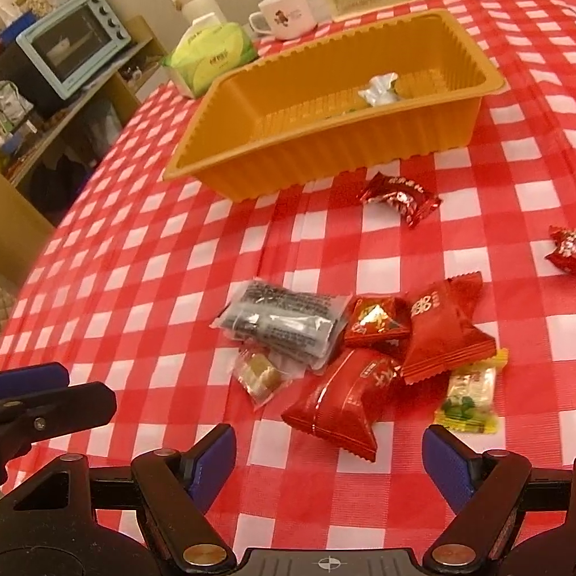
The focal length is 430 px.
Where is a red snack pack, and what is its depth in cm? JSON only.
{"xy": [340, 408], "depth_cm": 19.3}
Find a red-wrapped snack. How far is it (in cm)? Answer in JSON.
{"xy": [400, 193], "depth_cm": 28.1}
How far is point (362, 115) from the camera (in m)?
0.263
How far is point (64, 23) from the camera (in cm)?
92.3
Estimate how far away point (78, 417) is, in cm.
15.0
